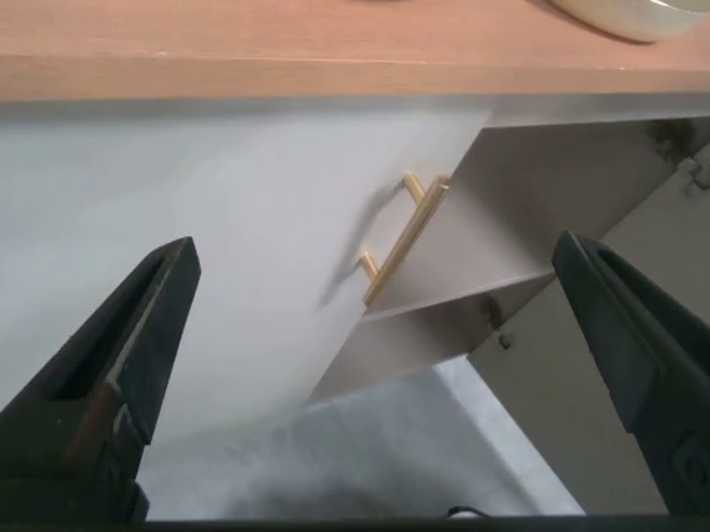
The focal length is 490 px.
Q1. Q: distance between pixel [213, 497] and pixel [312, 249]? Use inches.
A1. Approximately 24.3in.

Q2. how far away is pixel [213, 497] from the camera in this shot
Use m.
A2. Approximately 0.772m.

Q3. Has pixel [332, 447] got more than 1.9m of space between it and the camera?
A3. Nope.

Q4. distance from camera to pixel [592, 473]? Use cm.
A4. Approximately 80.1cm.

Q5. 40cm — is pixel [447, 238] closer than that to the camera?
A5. Nope.

